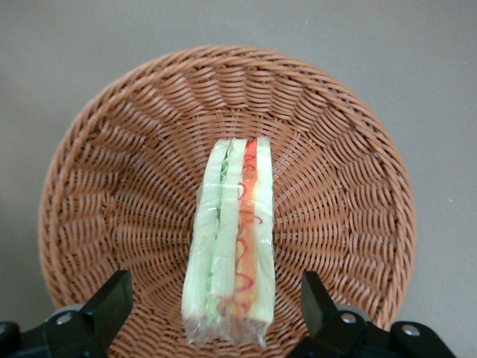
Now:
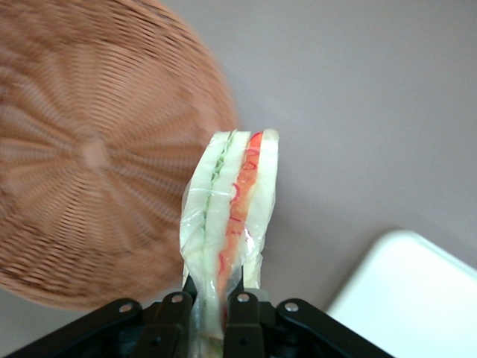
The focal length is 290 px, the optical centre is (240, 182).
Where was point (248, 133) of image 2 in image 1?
moved
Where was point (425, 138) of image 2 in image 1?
out of view
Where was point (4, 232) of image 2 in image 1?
hidden
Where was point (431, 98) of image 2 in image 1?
out of view
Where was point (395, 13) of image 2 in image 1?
out of view
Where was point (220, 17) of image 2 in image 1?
[398, 121]
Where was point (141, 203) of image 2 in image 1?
hidden
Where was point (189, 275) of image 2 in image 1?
on the gripper
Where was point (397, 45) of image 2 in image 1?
out of view
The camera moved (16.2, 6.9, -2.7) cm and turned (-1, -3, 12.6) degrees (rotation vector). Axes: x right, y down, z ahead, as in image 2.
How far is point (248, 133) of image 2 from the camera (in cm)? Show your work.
In image 1: it moved, so can't triangulate
Depth by eye ≈ 17.1 cm
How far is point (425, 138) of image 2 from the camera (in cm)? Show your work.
In image 1: out of view, so can't triangulate
Depth by eye ≈ 29.0 cm
